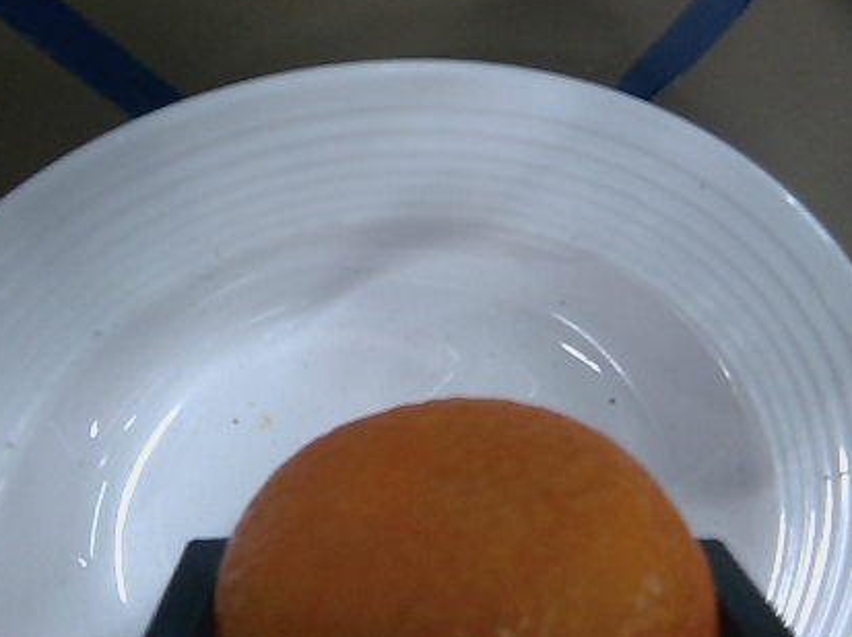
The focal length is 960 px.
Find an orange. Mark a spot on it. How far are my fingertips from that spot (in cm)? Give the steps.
Where the fingertips would meet: at (447, 583), depth ≈ 16.0 cm
Orange: at (461, 565), depth ≈ 12.8 cm
Ahead = object depth - fingertip depth = 12.8 - 16.0 = -3.2 cm
Right of the fingertips ≈ -0.1 cm
Down from the fingertips ≈ -1.4 cm
Distance = sqrt(ahead^2 + right^2 + down^2) = sqrt((-3.2)^2 + (-0.1)^2 + (-1.4)^2) = 3.5 cm
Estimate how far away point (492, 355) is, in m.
0.20
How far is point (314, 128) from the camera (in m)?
0.16
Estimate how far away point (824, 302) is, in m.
0.18
